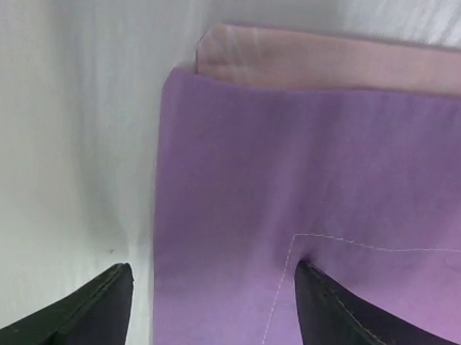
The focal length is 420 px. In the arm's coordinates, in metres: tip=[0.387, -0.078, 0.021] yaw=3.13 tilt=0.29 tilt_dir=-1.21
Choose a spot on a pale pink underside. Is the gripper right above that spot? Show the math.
Pale pink underside: pixel (343, 65)
Going straight down, the gripper lands at: (213, 270)
Offset right in the picture ~ 0.033 m
Offset up in the picture ~ 0.073 m
Picture right, in the arm's axes = (cos(yaw), sin(yaw)) = (cos(3.13), sin(3.13)) = (-1.000, 0.012)
Picture up, in the arm's axes = (-sin(yaw), cos(yaw)) = (-0.012, -1.000)
Move = offset right * picture right + offset up * picture up = 0.033 * (-1.000, 0.012) + 0.073 * (-0.012, -1.000) = (-0.034, -0.073) m
New position = tip + move = (0.387, -0.078) + (-0.034, -0.073) = (0.353, -0.151) m
Length of the move = sqrt((-0.034)**2 + (-0.073)**2) = 0.081 m
Lined up (within 0.02 m)? 0.081 >= 0.02, so no
